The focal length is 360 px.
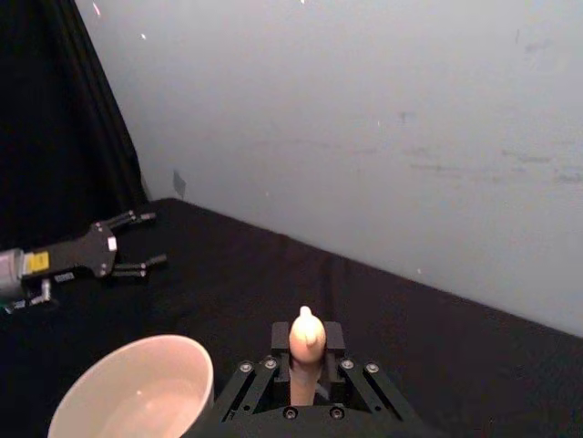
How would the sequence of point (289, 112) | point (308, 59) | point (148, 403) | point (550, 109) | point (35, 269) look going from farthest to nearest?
1. point (289, 112)
2. point (308, 59)
3. point (35, 269)
4. point (148, 403)
5. point (550, 109)

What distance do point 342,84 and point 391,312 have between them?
0.283m

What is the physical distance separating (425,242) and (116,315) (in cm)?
44.2

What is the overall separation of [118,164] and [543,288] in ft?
3.189

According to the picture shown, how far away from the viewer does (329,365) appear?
0.139 metres

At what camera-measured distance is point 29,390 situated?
41.2cm

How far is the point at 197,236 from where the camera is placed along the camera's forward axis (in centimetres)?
70.5

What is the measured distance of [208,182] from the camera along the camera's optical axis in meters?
0.778

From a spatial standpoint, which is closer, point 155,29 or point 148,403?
point 148,403

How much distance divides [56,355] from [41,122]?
66.6cm

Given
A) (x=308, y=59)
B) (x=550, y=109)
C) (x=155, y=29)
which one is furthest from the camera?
(x=155, y=29)

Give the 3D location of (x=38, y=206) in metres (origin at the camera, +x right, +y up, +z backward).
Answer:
(-0.641, 0.032, -0.908)

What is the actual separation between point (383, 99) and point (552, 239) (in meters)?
0.224

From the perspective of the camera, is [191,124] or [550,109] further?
[191,124]

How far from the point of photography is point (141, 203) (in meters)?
1.049

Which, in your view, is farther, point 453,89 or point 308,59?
point 308,59

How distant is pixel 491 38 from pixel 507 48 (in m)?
0.017

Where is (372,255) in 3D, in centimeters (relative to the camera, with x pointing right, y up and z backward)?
(12.1, -5.4, -52.6)

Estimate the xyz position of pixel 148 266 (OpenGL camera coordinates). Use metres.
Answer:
(-0.160, -0.054, -0.408)

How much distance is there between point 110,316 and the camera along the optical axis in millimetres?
517

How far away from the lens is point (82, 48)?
0.868m

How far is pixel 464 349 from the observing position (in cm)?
36.6

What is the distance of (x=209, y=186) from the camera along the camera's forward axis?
78.5 cm
